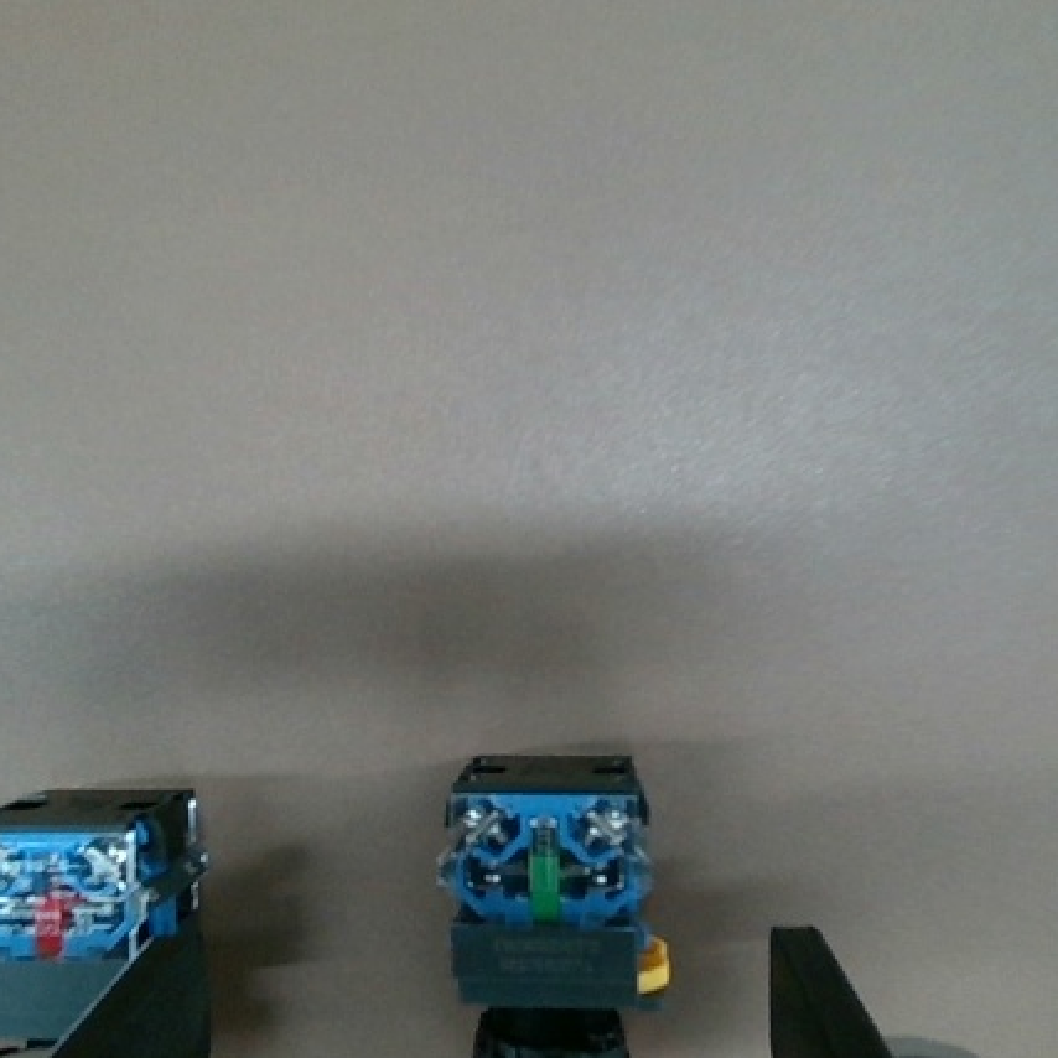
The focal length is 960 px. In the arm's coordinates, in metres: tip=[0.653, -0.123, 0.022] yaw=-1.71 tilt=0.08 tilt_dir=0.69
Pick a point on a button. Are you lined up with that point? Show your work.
Button: at (546, 952)
Where the gripper would land: (493, 928)
Gap right in the image: about 0.010 m
Gap up in the image: about -0.004 m
Image right, in the arm's axes = (cos(yaw), sin(yaw)) = (cos(-1.71), sin(-1.71)) = (-0.139, -0.990)
Image up, in the arm's axes = (-sin(yaw), cos(yaw)) = (0.990, -0.139)
Move = gap right * image right + gap up * image up = 0.010 * (-0.139, -0.990) + (-0.004) * (0.990, -0.139) = (-0.005, -0.009) m
Target = tip + move = (0.653, -0.123) + (-0.005, -0.009) = (0.648, -0.132) m
Distance to move = sqrt((-0.005)^2 + (-0.009)^2) = 0.010 m
Lined up (within 0.02 m)? 0.010 < 0.02, so yes
